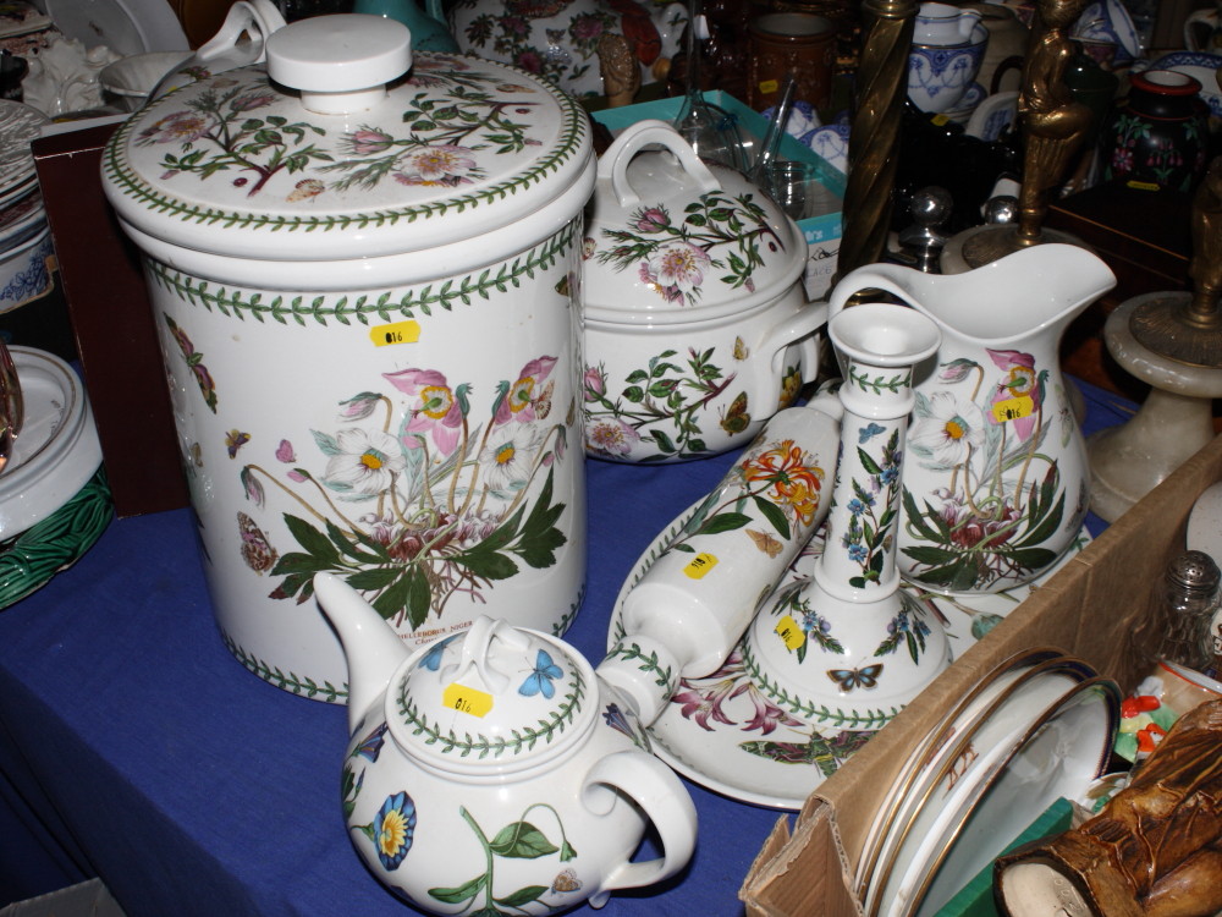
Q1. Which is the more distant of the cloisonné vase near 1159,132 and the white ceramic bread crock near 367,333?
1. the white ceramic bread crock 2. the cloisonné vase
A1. 2

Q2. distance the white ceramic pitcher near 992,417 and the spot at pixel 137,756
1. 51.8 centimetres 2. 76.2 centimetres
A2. 1

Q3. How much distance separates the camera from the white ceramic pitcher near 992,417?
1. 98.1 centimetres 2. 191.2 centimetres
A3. 1

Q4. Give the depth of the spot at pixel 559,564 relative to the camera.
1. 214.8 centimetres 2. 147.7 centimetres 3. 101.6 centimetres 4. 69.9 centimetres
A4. 3

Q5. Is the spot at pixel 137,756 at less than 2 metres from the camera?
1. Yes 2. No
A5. 1

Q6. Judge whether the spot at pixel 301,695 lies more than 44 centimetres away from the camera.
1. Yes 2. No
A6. 1

